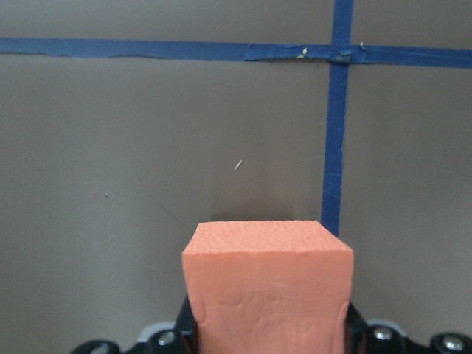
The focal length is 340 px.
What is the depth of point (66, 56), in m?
0.184
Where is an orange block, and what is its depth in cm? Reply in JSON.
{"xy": [268, 282], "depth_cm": 12.1}
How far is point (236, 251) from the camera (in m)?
0.123
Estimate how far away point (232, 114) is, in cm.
18.4
